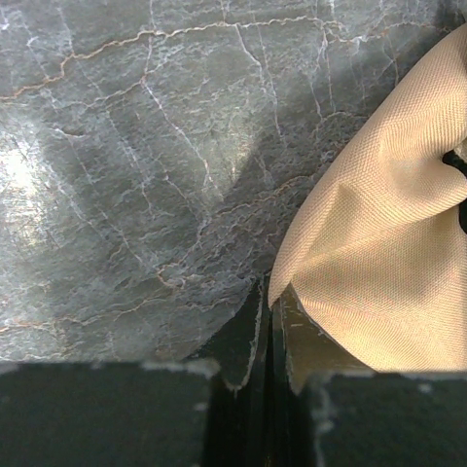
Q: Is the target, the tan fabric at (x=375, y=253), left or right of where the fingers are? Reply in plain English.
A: From what I can see, right.
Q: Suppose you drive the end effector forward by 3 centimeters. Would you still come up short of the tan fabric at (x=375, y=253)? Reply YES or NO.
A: NO.
